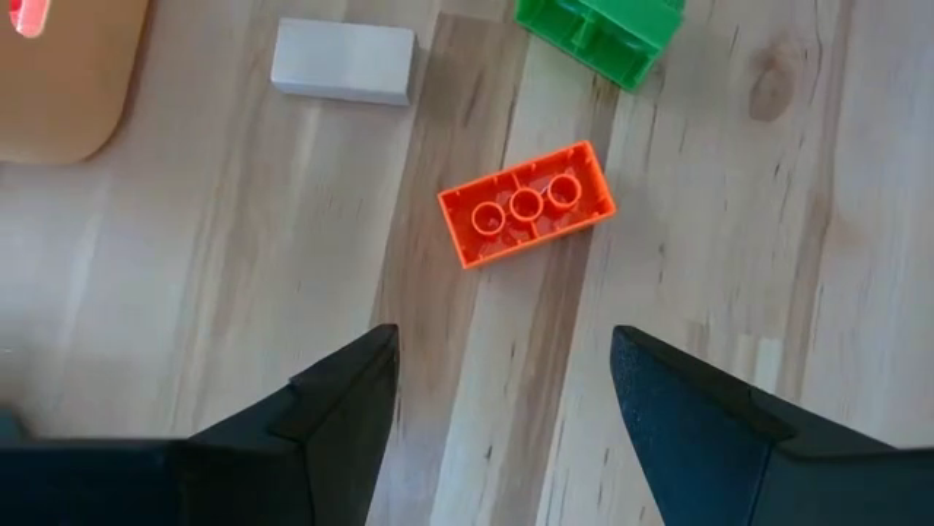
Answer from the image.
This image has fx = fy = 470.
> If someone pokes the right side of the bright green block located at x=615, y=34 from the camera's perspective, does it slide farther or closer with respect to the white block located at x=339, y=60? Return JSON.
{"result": "closer"}
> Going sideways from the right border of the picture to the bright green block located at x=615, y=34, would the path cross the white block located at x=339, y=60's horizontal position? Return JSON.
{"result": "no"}
